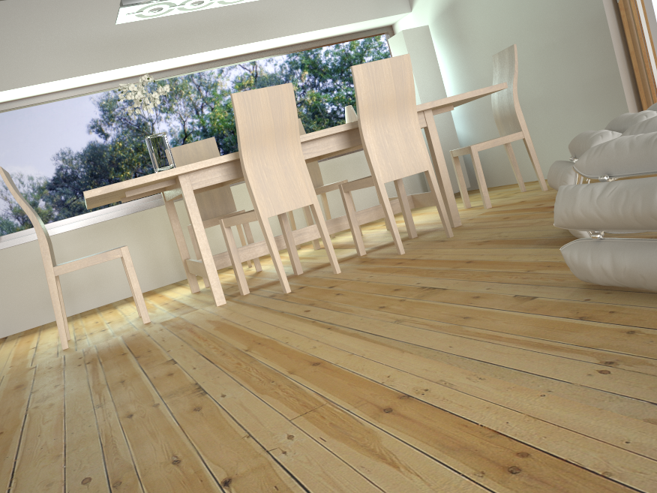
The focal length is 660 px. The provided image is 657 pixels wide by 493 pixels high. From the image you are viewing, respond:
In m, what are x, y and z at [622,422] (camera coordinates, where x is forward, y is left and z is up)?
(1.09, -0.48, -0.29)

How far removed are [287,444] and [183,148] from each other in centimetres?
383

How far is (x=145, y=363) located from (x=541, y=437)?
183 centimetres

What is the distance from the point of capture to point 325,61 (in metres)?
6.46

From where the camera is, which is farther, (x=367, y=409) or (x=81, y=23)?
(x=81, y=23)

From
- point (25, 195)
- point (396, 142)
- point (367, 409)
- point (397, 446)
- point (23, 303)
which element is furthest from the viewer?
point (25, 195)

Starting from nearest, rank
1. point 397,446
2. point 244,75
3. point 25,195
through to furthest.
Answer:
point 397,446 → point 25,195 → point 244,75

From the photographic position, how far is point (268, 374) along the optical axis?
76.9 inches

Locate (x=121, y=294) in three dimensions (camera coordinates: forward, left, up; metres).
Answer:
(5.31, 1.66, -0.38)

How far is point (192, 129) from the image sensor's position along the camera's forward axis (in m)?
5.96

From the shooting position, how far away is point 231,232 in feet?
12.0

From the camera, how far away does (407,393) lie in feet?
4.88

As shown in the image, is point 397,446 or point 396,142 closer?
point 397,446

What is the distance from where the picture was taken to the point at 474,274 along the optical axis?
2.54m

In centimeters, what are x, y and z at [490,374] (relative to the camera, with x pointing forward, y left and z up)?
(147, -35, -28)

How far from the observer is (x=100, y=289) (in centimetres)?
525

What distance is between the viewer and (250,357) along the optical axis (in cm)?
222

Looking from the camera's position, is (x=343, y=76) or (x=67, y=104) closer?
(x=67, y=104)

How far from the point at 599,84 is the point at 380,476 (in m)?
4.19

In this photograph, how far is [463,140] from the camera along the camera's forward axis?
621cm

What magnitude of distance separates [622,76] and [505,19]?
1.18 meters

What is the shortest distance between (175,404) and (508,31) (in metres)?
4.38

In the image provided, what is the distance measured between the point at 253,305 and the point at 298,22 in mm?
3505
